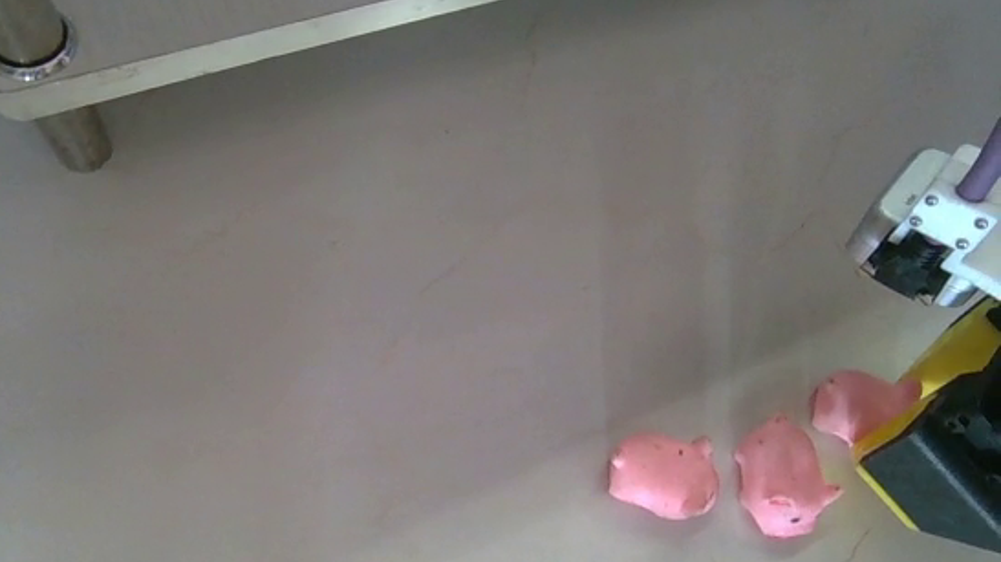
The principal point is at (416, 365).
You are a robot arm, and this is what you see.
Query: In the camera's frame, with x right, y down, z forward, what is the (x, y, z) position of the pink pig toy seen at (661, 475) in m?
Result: [0.094, 0.042, 0.276]
